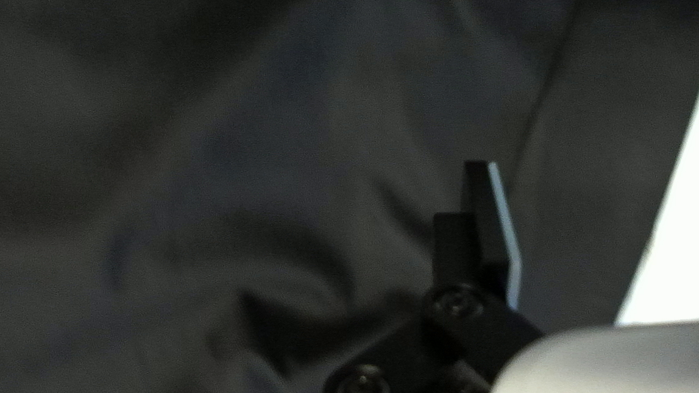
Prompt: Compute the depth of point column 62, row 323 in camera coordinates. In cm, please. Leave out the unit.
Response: 24.7

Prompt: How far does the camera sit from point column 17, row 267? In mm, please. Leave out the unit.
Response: 240

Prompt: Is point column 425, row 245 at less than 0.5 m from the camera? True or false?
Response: true

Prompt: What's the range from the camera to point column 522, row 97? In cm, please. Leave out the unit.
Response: 24.0

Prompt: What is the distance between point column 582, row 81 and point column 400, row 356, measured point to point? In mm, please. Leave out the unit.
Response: 177

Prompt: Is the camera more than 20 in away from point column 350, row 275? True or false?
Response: false

